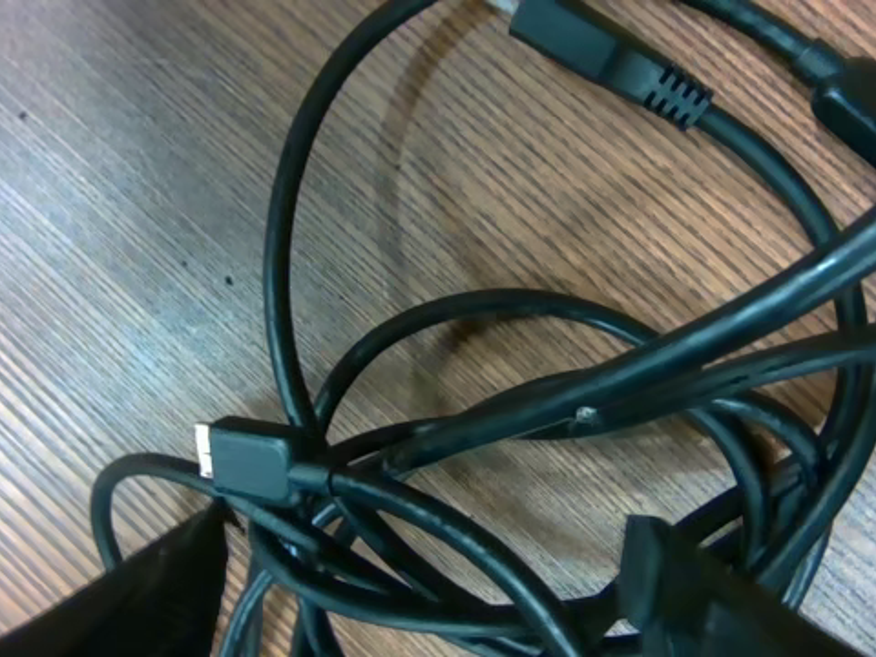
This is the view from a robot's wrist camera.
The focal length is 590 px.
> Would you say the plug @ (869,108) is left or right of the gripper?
Right, as far as I can tell.
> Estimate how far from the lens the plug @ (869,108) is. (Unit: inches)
Its depth is about 4.4 inches.
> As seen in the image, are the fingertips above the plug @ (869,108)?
No.
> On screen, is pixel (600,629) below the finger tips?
Yes.
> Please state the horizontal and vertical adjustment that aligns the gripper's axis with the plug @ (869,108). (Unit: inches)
Shift 3.3 inches right and 2.5 inches up.
